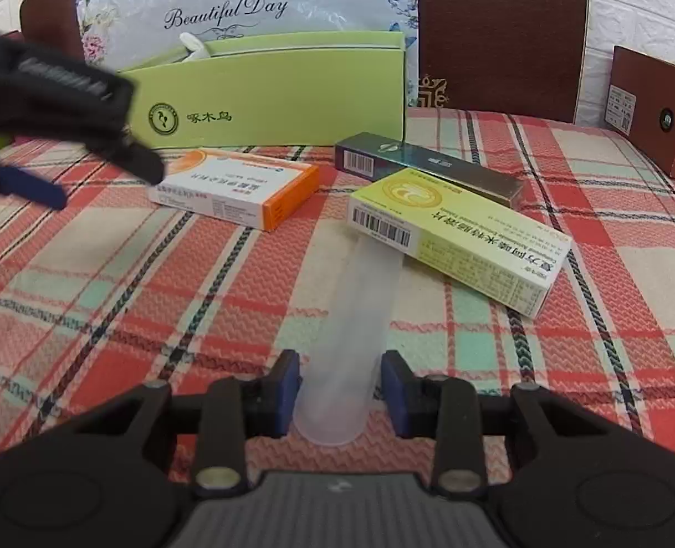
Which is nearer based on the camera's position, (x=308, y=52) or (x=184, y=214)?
(x=184, y=214)

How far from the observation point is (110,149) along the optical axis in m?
0.155

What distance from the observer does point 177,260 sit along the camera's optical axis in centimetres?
23.3

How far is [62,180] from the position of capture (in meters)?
0.348

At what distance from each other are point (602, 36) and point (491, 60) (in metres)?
0.169

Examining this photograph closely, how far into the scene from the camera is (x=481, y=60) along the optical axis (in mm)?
420

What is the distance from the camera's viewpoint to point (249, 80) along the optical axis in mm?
325

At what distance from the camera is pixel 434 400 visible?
0.096 metres

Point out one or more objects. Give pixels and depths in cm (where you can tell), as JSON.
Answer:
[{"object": "dark box", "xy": [425, 167], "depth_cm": 27.7}, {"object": "clear plastic tube", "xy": [353, 333]}, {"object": "orange-white medicine box", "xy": [238, 189], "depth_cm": 25.9}, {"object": "yellow medicine box", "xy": [458, 239], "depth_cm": 19.9}]

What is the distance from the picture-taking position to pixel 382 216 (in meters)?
0.219

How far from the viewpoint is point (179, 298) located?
0.680 ft

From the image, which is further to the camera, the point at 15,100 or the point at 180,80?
the point at 180,80

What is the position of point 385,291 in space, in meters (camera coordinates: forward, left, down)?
(0.197, -0.023, 0.008)

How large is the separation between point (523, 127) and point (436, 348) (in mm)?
324

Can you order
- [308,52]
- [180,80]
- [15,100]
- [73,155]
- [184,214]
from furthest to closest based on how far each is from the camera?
[73,155], [180,80], [308,52], [184,214], [15,100]

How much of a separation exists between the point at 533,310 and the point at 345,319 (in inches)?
3.57

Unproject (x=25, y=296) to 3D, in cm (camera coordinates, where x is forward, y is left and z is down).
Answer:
(20.9, 20.1, 1.6)

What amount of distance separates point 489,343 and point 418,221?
0.072 meters
